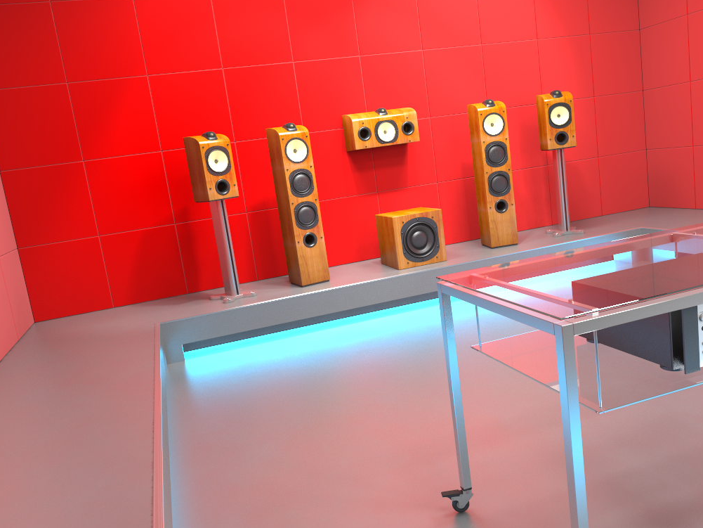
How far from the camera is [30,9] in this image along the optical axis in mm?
3903

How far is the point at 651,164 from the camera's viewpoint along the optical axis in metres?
5.38

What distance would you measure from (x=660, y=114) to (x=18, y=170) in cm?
490

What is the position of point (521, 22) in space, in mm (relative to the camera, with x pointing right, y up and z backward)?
(1338, 1897, -4909)

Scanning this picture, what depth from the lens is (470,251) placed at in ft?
14.8

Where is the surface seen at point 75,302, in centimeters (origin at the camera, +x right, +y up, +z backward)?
(-185, -26, -419)

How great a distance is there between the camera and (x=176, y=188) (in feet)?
14.1

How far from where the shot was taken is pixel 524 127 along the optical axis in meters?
5.03

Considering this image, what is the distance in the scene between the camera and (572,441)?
1200 mm

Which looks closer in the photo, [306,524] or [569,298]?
[569,298]

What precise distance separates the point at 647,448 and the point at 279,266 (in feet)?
9.95

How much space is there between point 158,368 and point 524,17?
3930 millimetres

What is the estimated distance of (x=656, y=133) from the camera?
5270 mm

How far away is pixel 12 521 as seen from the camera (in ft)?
5.19

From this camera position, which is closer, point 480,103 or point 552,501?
point 552,501

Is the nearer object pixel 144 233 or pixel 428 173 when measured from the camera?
pixel 144 233

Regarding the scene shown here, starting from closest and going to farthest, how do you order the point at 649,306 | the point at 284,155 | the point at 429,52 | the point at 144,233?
1. the point at 649,306
2. the point at 284,155
3. the point at 144,233
4. the point at 429,52

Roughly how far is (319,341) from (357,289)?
449 millimetres

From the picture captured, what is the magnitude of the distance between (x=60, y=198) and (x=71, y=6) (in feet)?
4.00

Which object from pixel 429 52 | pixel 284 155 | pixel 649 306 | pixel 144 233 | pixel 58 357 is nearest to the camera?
pixel 649 306

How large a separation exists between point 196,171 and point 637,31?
3888 mm

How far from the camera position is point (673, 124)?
508 cm

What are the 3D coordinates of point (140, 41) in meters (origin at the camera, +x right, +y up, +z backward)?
(-1.39, 1.47, -4.11)
